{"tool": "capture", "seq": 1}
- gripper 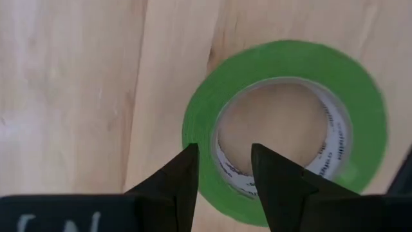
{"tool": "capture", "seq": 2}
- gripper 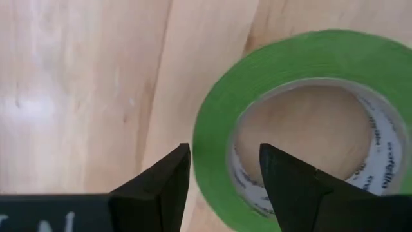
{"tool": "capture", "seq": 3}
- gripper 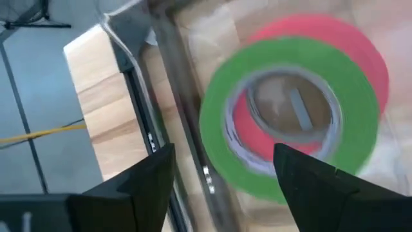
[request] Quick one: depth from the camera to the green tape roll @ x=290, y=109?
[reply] 0.180 m
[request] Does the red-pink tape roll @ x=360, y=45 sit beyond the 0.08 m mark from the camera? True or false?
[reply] true
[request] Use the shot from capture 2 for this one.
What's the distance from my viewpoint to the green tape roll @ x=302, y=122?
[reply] 0.125 m
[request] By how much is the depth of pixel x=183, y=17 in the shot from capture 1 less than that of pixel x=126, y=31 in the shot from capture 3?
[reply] 0.092 m
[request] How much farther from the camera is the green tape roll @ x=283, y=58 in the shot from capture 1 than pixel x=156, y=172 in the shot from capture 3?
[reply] 0.040 m
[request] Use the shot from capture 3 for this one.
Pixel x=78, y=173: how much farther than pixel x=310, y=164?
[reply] 1.503 m
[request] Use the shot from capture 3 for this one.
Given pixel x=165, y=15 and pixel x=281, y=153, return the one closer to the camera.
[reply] pixel x=281, y=153
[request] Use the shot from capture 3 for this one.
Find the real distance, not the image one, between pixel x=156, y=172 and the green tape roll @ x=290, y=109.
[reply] 0.141 m
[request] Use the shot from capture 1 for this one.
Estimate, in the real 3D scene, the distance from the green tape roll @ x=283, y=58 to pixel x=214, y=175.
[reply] 0.083 m
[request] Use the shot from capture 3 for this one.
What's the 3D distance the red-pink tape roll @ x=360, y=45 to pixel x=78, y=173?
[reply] 1.870 m
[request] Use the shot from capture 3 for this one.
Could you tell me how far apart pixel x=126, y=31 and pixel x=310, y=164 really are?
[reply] 0.228 m
